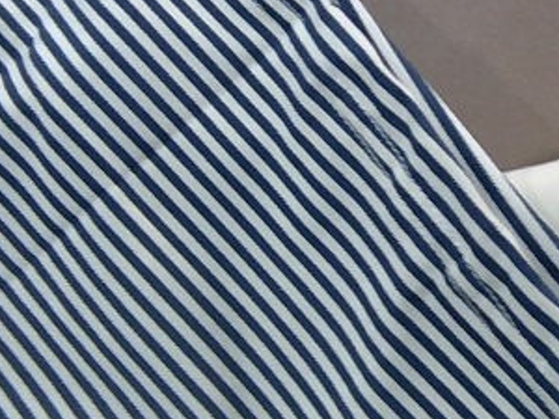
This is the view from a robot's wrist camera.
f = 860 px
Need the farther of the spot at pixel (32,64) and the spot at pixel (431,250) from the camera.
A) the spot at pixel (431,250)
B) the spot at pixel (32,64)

B) the spot at pixel (32,64)

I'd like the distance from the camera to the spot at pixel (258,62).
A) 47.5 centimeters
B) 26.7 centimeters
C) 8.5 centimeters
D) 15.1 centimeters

B) 26.7 centimeters

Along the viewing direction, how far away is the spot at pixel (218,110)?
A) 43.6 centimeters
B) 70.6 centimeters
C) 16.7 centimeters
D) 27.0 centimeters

D) 27.0 centimeters

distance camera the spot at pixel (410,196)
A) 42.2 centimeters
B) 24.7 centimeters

B) 24.7 centimeters

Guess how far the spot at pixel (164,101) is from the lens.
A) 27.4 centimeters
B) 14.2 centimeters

A) 27.4 centimeters

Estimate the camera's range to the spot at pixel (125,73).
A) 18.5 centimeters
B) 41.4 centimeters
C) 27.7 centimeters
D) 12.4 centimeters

C) 27.7 centimeters

